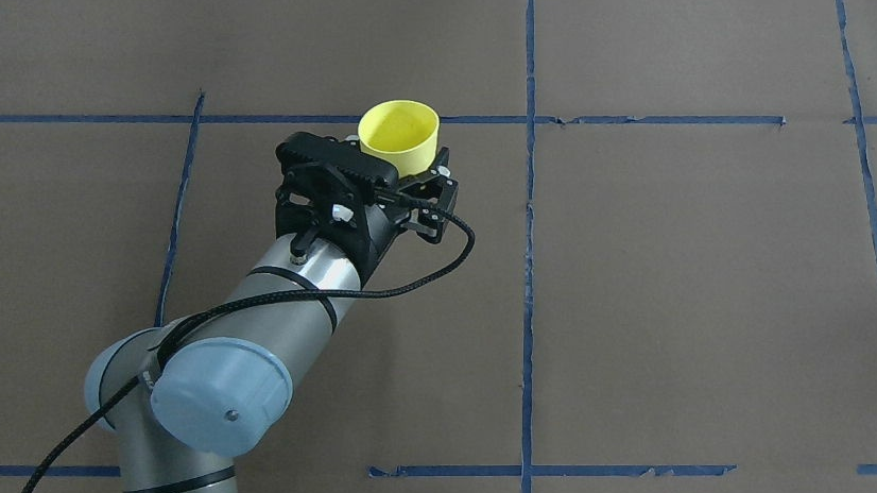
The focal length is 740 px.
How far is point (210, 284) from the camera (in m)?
0.823
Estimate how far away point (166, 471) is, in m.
0.516
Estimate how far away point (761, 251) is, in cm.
84.5
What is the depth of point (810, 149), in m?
0.890
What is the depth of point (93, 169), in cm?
86.7
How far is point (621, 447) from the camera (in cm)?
76.3
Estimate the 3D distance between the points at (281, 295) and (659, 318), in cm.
43.7
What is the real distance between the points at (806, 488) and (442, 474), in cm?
37.0
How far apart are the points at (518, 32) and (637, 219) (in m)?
0.289
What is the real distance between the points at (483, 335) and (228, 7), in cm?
53.6
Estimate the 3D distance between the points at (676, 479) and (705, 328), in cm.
16.0
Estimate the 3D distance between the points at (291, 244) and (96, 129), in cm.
51.2
